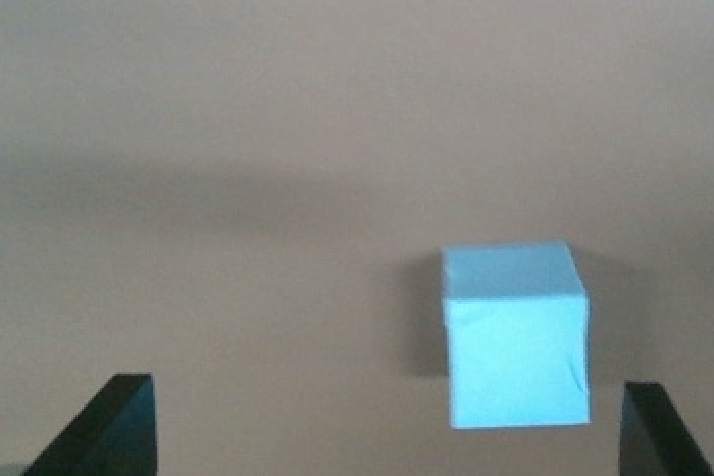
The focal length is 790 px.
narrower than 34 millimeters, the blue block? Nope.
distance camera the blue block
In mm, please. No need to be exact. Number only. 307
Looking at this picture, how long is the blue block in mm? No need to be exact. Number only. 79
